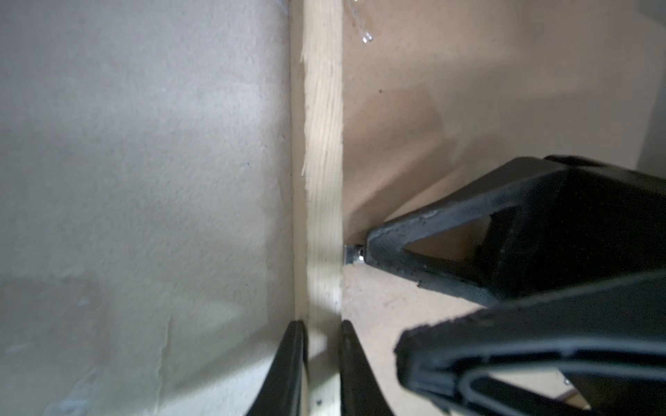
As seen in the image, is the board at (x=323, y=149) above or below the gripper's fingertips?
above

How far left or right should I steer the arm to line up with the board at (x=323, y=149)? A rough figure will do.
2 mm to the right

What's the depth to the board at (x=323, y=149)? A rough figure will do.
78 mm

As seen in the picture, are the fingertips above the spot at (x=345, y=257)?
no

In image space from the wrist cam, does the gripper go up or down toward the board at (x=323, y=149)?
up

